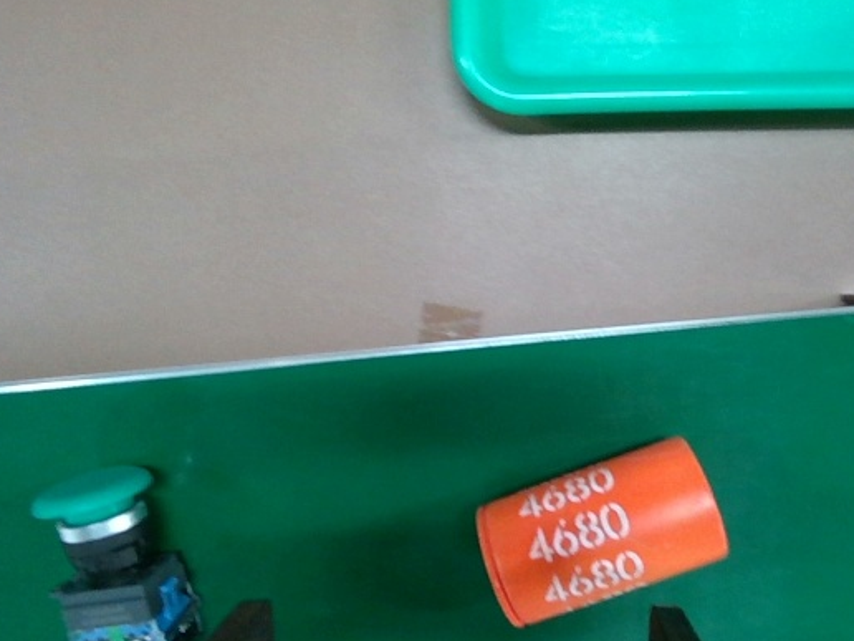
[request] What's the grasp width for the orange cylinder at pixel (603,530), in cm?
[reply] Roughly 4.6 cm.
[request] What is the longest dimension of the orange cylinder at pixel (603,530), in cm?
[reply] Approximately 8.4 cm.
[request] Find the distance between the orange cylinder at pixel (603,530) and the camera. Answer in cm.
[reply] The orange cylinder at pixel (603,530) sits about 22.3 cm away.
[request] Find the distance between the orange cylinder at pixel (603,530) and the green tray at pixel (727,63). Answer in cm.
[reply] roughly 21.8 cm
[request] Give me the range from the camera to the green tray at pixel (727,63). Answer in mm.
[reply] Maybe 289 mm.
